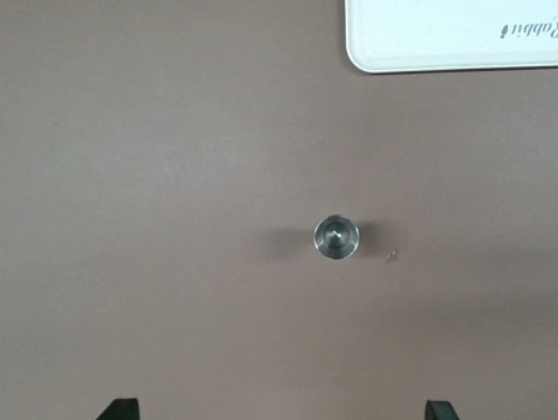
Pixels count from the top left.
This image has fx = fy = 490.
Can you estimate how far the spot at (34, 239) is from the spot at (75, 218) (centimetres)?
6.5 cm.
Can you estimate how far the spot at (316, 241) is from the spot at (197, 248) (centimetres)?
15.8 cm.
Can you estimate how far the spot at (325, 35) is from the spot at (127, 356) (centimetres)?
49.7 cm.
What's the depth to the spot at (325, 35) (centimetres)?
61.8 cm.
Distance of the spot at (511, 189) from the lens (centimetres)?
59.8 cm.
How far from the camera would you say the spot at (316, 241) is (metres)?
0.611 m.
